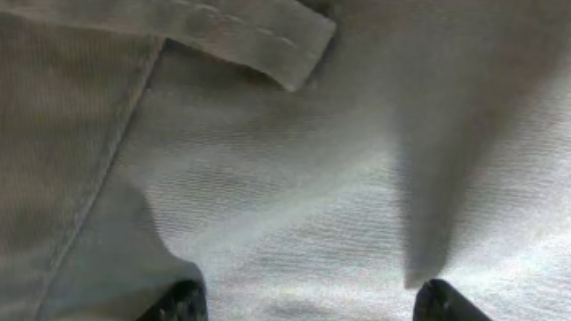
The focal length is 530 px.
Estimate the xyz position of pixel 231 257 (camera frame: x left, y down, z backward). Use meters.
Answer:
(0.010, 0.017, -0.098)

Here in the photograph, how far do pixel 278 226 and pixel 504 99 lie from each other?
0.149 ft

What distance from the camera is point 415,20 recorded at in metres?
0.079

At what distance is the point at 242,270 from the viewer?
10.1 cm

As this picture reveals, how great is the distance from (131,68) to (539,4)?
0.210ft

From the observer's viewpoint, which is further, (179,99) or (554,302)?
(554,302)

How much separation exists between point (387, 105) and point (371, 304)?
45 millimetres

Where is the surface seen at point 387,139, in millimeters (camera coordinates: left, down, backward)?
(-18, -4, -90)

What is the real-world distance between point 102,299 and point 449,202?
65 millimetres

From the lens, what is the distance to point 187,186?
0.285 ft

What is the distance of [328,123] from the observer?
8.5cm

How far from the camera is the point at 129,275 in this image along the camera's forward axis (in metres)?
0.096

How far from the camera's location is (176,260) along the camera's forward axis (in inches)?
3.78

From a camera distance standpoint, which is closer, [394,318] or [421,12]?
[421,12]

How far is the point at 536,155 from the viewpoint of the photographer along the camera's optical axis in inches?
3.62

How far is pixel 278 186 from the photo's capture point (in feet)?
0.290

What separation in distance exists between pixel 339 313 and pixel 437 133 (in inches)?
1.73

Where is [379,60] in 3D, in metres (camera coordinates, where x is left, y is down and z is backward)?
(-0.015, -0.016, -0.082)

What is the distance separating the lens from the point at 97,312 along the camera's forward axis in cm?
9.8

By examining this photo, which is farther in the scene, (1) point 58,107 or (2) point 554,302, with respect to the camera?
(2) point 554,302
